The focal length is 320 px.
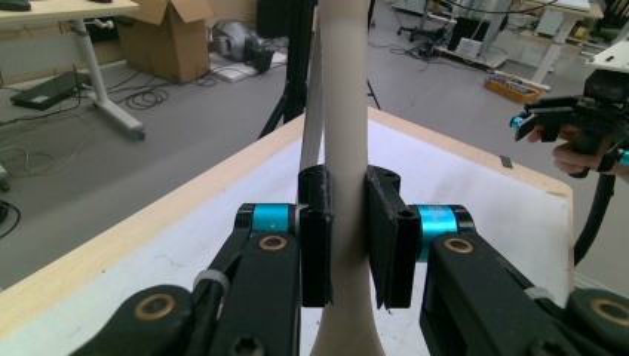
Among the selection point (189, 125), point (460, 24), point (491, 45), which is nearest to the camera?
point (189, 125)

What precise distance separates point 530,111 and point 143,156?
160.6 centimetres

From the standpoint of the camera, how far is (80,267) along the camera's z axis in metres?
0.391

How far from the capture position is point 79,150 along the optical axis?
1.540m

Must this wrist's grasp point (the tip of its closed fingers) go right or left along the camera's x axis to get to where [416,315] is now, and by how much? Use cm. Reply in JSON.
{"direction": "right", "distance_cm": 11.4}

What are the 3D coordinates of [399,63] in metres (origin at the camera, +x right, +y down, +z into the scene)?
(0.832, -1.125, 3.146)

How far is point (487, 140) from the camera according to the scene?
214.2cm

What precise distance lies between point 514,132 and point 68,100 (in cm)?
289.0

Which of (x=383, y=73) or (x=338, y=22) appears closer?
(x=338, y=22)

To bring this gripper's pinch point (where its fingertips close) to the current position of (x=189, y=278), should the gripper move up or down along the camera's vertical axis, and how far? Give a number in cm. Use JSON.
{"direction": "down", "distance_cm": 11.6}

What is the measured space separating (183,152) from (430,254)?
5.600 ft

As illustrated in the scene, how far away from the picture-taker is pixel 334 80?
9.2 centimetres

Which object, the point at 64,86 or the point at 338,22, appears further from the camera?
the point at 64,86

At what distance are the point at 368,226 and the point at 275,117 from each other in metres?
1.543

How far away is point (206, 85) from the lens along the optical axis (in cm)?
223.4

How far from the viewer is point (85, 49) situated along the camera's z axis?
158.5 cm

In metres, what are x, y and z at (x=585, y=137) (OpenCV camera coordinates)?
(0.356, -0.054, 0.421)

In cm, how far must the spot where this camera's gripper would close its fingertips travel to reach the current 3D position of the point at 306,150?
21.1

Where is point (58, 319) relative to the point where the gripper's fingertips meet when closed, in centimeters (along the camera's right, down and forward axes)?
(-28.3, 14.4, 22.7)

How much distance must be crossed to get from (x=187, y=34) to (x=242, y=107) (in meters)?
0.588

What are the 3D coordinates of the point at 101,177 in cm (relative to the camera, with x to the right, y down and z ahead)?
(-94.7, -0.3, 142.1)

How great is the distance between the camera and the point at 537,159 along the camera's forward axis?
6.679ft

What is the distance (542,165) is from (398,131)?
1.722m

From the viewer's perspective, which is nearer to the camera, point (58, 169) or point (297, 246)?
point (297, 246)

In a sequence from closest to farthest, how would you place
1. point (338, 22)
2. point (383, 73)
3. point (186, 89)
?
point (338, 22) → point (186, 89) → point (383, 73)

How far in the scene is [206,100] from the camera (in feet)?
6.805

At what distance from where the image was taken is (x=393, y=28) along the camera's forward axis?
414.0cm
